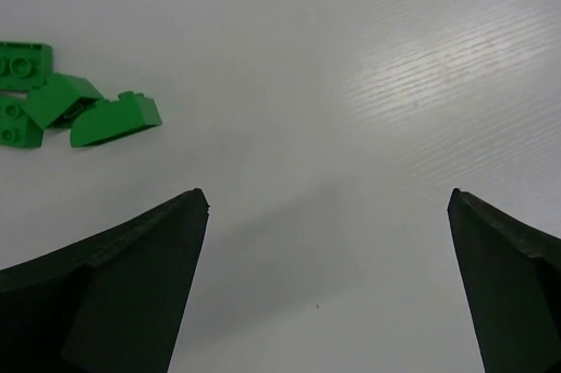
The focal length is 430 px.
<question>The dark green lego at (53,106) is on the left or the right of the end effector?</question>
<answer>left</answer>
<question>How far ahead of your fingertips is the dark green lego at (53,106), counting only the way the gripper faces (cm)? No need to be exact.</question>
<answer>11</answer>
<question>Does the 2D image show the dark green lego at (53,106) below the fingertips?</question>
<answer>no</answer>
